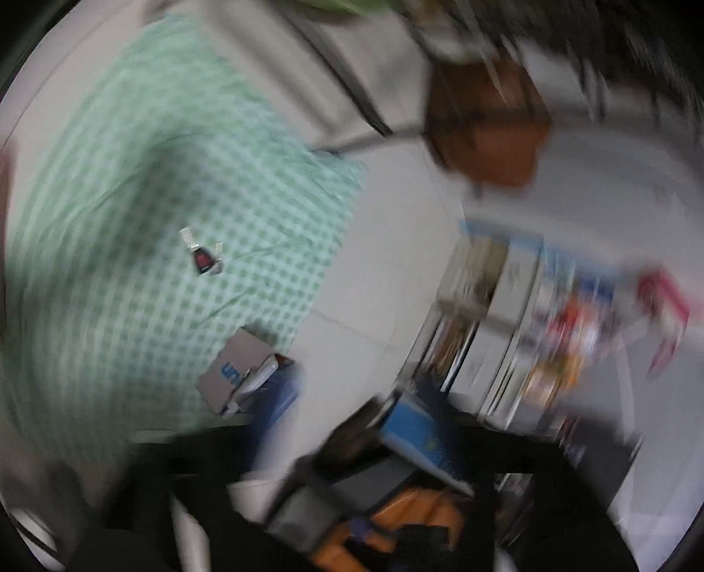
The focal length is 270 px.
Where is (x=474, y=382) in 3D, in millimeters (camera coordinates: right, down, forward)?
(551, 373, 1116)

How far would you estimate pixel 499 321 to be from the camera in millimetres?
1126

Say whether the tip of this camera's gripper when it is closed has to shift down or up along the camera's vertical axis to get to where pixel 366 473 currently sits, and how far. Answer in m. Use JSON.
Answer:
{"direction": "down", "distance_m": 0.679}

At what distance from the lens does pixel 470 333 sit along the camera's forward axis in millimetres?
1177

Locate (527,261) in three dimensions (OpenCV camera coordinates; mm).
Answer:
(840, -183, 1111)

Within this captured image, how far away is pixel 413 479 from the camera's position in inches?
41.55

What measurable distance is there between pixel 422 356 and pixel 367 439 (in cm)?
46.5

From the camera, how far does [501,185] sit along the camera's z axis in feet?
2.554

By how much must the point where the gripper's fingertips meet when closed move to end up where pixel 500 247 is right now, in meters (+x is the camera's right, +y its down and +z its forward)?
(0.734, -0.293, 1.066)

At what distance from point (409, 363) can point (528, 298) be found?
2.138 feet

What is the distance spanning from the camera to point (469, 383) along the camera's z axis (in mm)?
1125

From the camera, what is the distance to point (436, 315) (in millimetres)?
1273

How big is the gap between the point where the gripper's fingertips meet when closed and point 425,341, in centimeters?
120.2

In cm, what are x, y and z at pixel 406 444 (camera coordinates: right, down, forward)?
(25.8, 68.4, 115.5)

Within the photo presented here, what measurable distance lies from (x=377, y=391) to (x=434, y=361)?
326 mm

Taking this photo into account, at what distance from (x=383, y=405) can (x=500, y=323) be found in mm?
653

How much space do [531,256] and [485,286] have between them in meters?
0.285

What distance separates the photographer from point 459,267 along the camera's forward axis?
128.0 centimetres

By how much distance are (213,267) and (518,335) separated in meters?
1.194

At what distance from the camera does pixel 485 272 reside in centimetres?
121.0

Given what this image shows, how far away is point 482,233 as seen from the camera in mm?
1257
